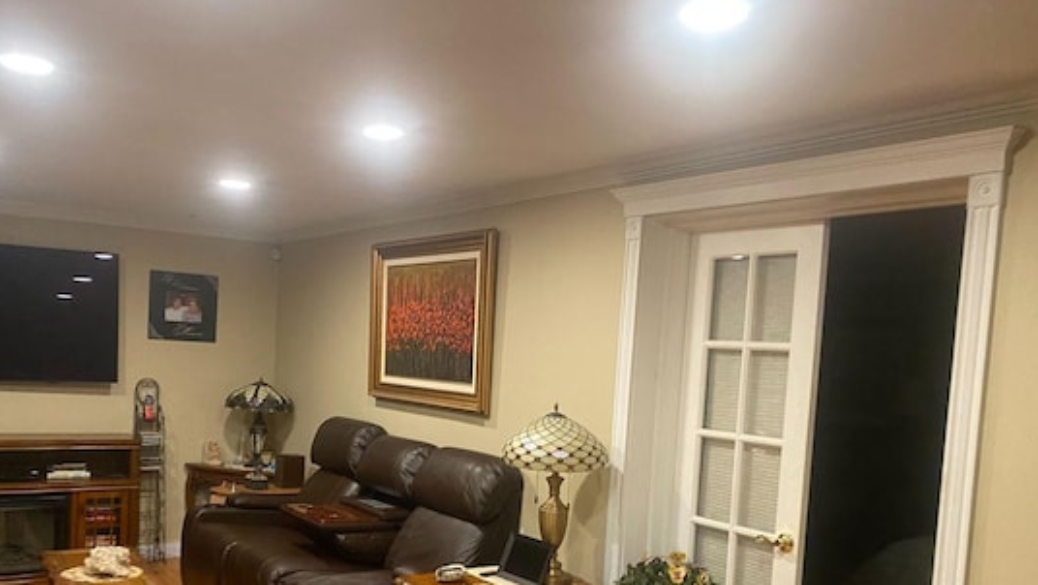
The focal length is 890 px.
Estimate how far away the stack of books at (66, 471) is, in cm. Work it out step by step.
Endpoints: (46, 474), (91, 472)
Real size ≈ 27.6 cm
Size in pixels = √((91 − 46)² + (474 − 472)²) = 45 px
Distance = focal length × real size ÷ size in pixels = 890 × 27.6 ÷ 45 = 545.9 cm
